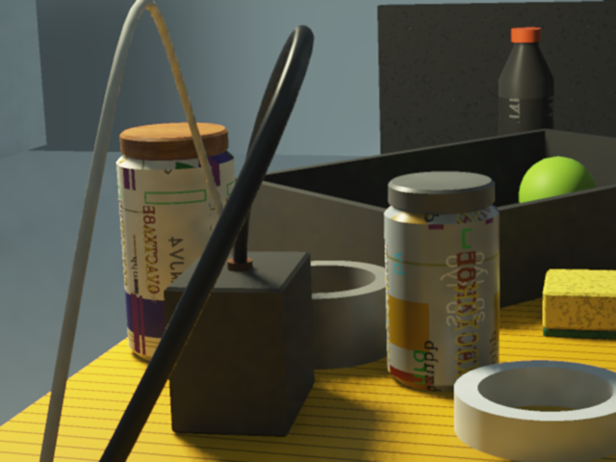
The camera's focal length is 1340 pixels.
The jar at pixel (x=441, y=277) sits 806 millimetres from the camera.
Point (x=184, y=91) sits 756 millimetres from the camera.
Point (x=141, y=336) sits 899 millimetres from the camera.
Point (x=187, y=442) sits 760 millimetres from the camera.
